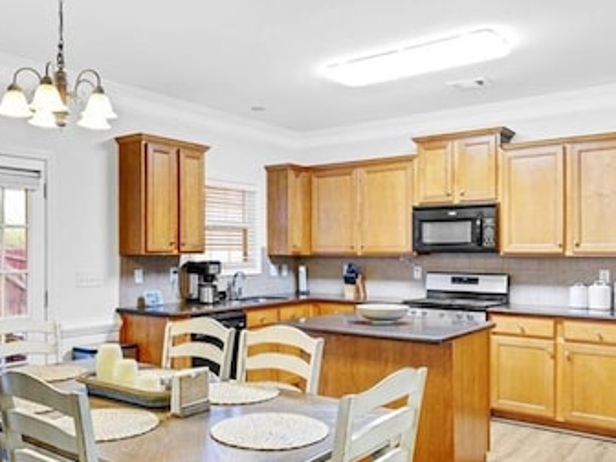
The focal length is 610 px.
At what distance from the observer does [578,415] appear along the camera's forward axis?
444cm

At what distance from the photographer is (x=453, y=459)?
328cm

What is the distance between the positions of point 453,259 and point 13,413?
15.1 feet

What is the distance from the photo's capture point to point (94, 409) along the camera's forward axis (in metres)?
2.12

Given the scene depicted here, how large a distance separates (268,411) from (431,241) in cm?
356

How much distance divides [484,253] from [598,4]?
249cm

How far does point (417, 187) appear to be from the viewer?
5.56 m

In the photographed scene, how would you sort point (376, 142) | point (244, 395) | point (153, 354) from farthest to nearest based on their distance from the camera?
point (376, 142) → point (153, 354) → point (244, 395)

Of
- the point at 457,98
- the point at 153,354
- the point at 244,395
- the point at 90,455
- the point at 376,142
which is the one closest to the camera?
the point at 90,455

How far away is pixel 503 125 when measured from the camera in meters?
5.40

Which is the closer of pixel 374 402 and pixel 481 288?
pixel 374 402

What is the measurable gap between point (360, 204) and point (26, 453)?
15.1ft

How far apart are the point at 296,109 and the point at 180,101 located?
105 centimetres

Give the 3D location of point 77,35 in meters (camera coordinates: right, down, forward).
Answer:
(-1.37, -1.16, 3.56)

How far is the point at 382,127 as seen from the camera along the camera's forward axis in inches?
241

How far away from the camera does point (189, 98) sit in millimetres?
5024

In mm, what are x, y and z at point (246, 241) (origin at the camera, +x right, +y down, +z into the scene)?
(-628, 106, 6088)

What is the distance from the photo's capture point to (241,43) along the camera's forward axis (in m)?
3.76

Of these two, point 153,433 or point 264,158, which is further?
point 264,158

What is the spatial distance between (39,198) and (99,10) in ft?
4.98

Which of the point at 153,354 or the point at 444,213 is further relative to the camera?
the point at 444,213

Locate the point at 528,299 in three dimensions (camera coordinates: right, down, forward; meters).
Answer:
(1.86, 0.59, 5.27)

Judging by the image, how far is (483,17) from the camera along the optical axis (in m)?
3.45
